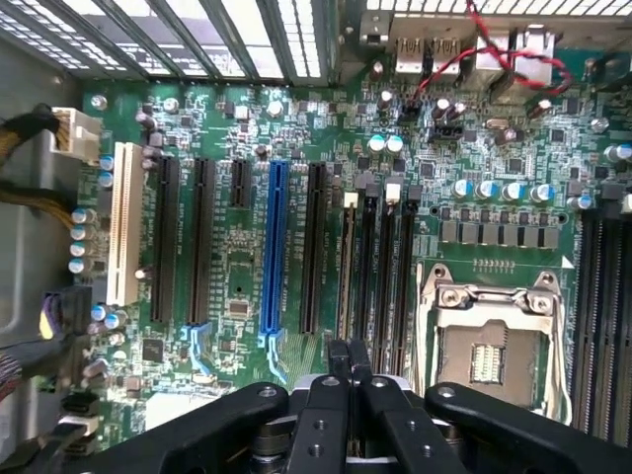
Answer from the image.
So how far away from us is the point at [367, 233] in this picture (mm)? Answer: About 204mm
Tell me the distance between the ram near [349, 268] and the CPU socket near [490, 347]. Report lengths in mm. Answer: About 85mm
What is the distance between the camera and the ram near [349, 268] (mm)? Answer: About 206mm
